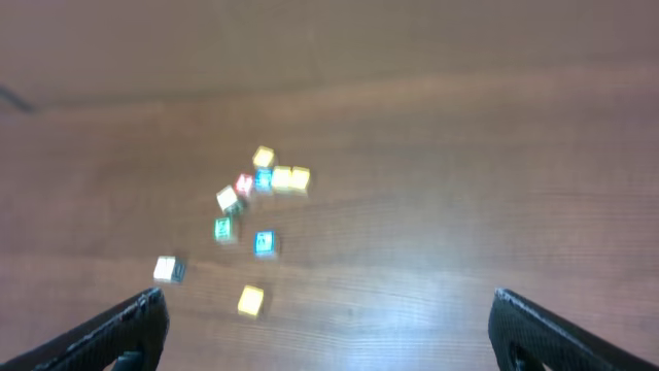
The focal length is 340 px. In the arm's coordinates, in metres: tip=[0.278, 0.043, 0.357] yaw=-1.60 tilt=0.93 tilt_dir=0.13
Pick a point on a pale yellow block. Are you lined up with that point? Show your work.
Pale yellow block: pixel (250, 302)
Spot straight below the gripper: (386, 348)
Error right in the image ≈ -0.179 m
Error up in the image ≈ 0.055 m
Image right, in the arm's axes = (cos(yaw), sin(yaw)) = (cos(-1.60), sin(-1.60)) = (-0.029, -1.000)
Image up, in the arm's axes = (-sin(yaw), cos(yaw)) = (1.000, -0.029)
Move = error right × image right + error up × image up = -0.179 × (-0.029, -1.000) + 0.055 × (1.000, -0.029) = (0.060, 0.177) m
New position = tip + move = (0.278, 0.043) + (0.060, 0.177) = (0.338, 0.220) m
Length of the move = √(0.060² + 0.177²) = 0.187 m
Lined up (within 0.02 m)? 0.187 ≥ 0.02, so no
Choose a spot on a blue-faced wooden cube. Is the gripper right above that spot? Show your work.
Blue-faced wooden cube: pixel (264, 240)
Spot straight below the gripper: (386, 348)
Error right in the image ≈ -0.169 m
Error up in the image ≈ 0.143 m
Image right, in the arm's axes = (cos(yaw), sin(yaw)) = (cos(-1.60), sin(-1.60)) = (-0.029, -1.000)
Image up, in the arm's axes = (-sin(yaw), cos(yaw)) = (1.000, -0.029)
Move = error right × image right + error up × image up = -0.169 × (-0.029, -1.000) + 0.143 × (1.000, -0.029) = (0.148, 0.165) m
New position = tip + move = (0.278, 0.043) + (0.148, 0.165) = (0.426, 0.208) m
Length of the move = √(0.148² + 0.165²) = 0.222 m
Lined up (within 0.02 m)? 0.222 ≥ 0.02, so no
